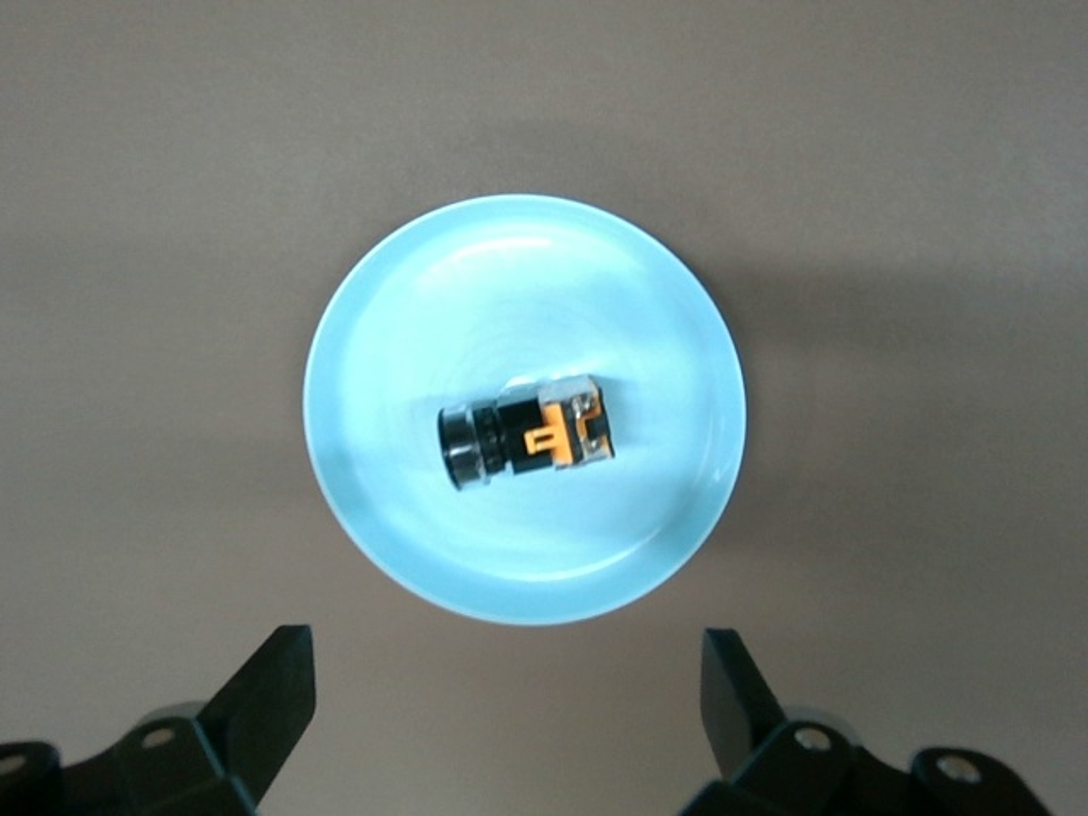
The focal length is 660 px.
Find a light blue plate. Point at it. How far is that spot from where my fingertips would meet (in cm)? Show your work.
Where the fingertips would meet: at (508, 664), depth: about 16.4 cm
Light blue plate: at (500, 289), depth: about 27.3 cm
Ahead = object depth - fingertip depth = 27.3 - 16.4 = 10.9 cm
Right of the fingertips: about -1.0 cm
Down from the fingertips: about -11.4 cm
Total distance = sqrt(ahead^2 + right^2 + down^2) = sqrt(10.9^2 + (-1.0)^2 + (-11.4)^2) = 15.8 cm
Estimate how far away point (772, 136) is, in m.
0.26
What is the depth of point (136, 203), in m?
0.28
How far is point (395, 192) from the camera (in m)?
0.27
